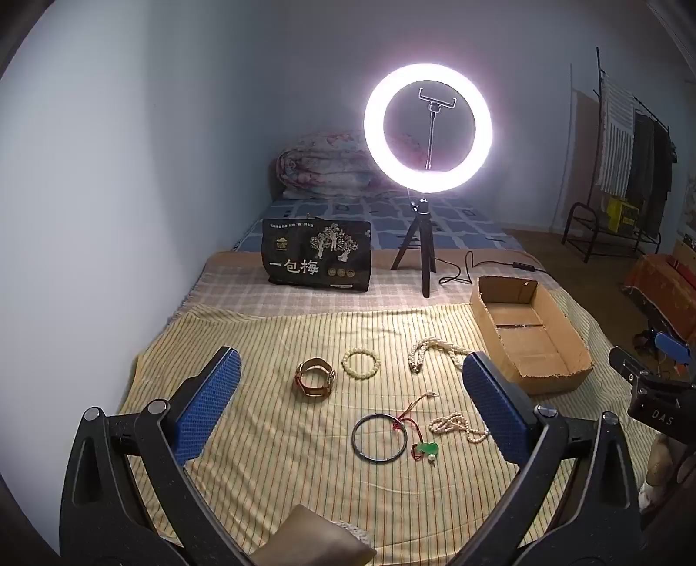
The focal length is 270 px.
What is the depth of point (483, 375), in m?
0.09
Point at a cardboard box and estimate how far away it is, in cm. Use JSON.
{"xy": [535, 346], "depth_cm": 40.2}
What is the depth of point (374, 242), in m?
0.83
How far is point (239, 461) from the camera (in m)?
0.25
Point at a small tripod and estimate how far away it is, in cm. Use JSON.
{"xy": [421, 223], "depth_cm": 54.4}
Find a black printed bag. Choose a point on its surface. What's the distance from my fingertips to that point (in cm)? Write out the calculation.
Where the fingertips would meet: at (347, 344), depth ≈ 13.1 cm
Black printed bag: at (305, 252), depth ≈ 56.3 cm
Ahead = object depth − fingertip depth = 56.3 − 13.1 = 43.2 cm
Right of the fingertips ≈ -9.0 cm
Down from the fingertips ≈ -8.1 cm
Distance = √(ahead² + right² + down²) = √(43.2² + (-9.0)² + (-8.1)²) = 44.9 cm
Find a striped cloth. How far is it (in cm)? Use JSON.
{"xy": [279, 450], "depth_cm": 27.6}
